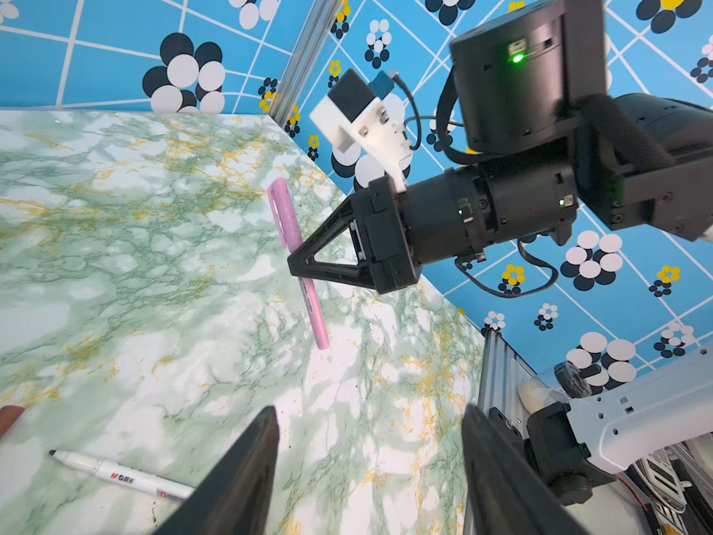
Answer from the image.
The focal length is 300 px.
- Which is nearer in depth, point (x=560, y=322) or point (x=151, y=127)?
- Point (x=151, y=127)
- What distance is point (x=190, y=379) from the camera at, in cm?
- Around 29.9 centimetres
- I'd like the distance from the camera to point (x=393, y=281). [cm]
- Around 18.4 centimetres
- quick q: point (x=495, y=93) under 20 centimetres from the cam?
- Yes
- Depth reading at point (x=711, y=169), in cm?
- Around 13.5 centimetres
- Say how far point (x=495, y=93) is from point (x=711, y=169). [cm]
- Around 10.9 centimetres
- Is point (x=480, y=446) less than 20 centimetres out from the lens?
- Yes
